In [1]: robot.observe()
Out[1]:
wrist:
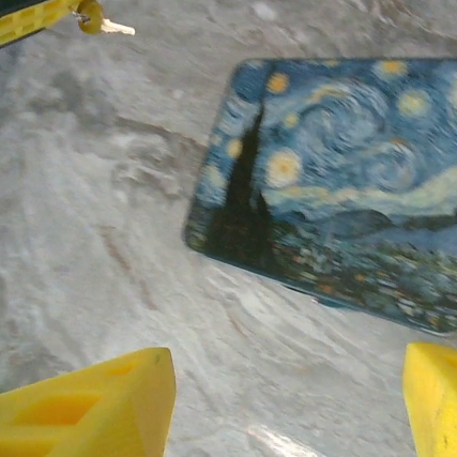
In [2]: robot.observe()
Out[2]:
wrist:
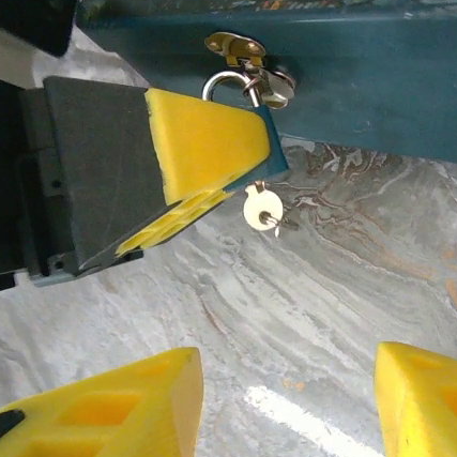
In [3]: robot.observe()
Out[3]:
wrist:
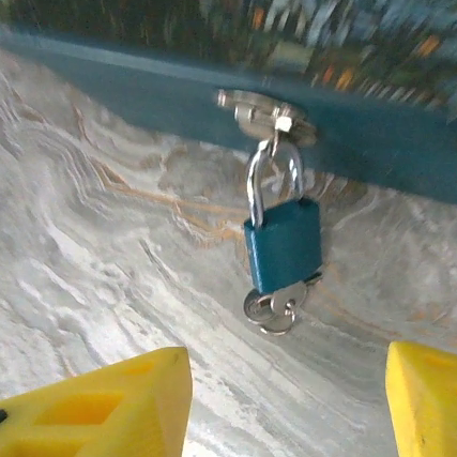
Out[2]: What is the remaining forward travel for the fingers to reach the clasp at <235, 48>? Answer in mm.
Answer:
81 mm along the approach axis.
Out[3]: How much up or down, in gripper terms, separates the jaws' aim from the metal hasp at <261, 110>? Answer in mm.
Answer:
The metal hasp at <261, 110> is 52 mm up.
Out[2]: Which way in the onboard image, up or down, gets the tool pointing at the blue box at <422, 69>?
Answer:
Move up in the image.
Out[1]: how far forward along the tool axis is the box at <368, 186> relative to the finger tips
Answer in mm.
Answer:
121 mm.
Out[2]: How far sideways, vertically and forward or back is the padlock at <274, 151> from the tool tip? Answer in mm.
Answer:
About 5 mm to the left, 27 mm up and 68 mm forward.
